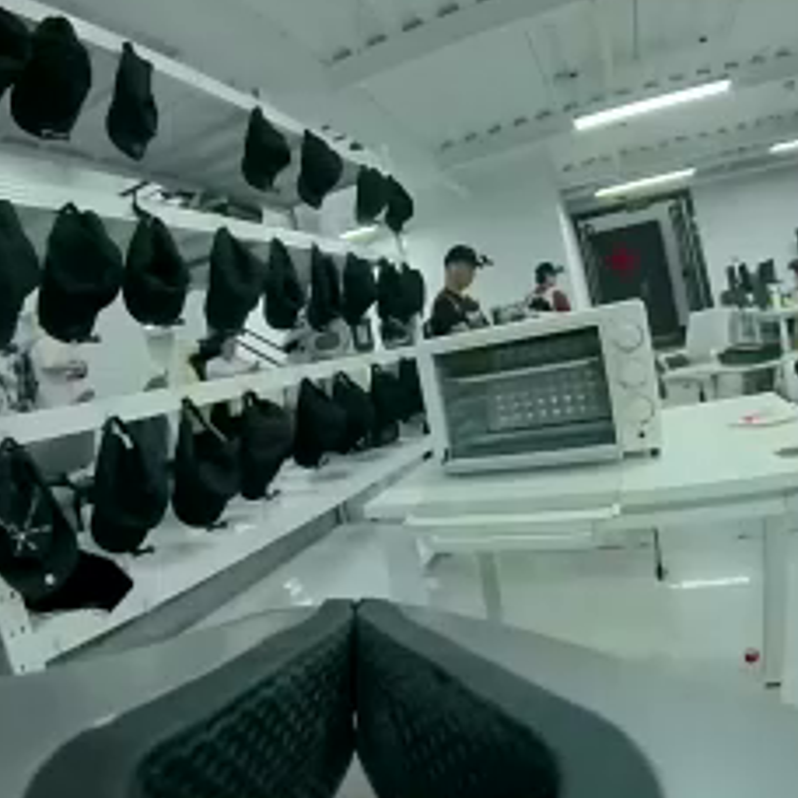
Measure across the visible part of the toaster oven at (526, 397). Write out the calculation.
Physical span ≈ 41.6 cm
Edges: (432, 415), (655, 374)
Span in pixels = √((655 - 432)² + (415 - 374)²) = 227 px
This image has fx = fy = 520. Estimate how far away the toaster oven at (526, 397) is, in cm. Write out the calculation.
Depth = focal length · physical span / span in pixels = 520 · 41.6 / 227 = 95.3 cm
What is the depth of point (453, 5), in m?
2.688
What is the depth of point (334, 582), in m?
1.974
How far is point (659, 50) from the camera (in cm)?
330.4
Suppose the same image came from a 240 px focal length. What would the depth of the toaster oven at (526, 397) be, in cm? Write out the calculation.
Depth = focal length · physical span / span in pixels = 240 · 41.6 / 227 = 44.0 cm
